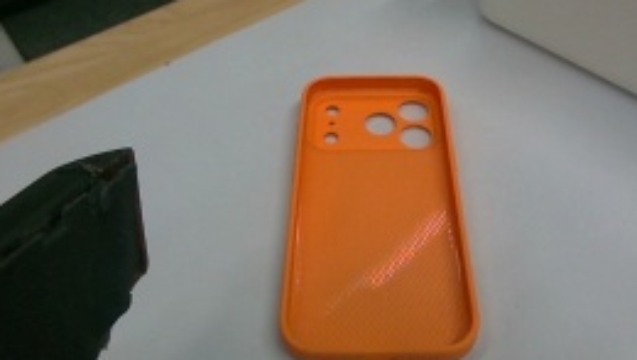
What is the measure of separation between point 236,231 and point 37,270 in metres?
0.176

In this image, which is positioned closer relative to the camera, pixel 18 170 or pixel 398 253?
pixel 398 253

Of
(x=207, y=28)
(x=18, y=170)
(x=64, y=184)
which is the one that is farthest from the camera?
(x=207, y=28)

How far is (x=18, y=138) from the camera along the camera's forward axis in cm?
29.6

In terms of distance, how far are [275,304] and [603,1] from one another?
0.222 m

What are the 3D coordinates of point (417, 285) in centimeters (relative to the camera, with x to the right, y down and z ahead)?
(4.1, 4.3, 21.7)

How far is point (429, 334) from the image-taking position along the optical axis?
20.4 centimetres

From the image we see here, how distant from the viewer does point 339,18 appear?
0.352 metres

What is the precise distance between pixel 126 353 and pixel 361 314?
0.297 ft

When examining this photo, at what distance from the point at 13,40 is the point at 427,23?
149.7 centimetres

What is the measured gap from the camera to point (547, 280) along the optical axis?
21.5cm

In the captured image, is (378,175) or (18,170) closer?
(378,175)

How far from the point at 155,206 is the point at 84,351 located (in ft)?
0.607

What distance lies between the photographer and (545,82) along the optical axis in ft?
0.968

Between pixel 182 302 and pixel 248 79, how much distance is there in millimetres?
144

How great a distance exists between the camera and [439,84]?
0.279 m

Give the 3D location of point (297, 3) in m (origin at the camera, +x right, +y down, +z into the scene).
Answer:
(-0.015, -0.136, 0.406)

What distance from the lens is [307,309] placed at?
21.4 centimetres

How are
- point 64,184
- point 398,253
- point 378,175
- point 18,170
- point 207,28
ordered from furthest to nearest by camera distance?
point 207,28, point 18,170, point 378,175, point 398,253, point 64,184

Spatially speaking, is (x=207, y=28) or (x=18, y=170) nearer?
(x=18, y=170)

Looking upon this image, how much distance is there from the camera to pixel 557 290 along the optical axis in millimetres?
212

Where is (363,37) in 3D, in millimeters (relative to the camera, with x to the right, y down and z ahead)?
(29, -91, 334)

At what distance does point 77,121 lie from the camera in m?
0.302
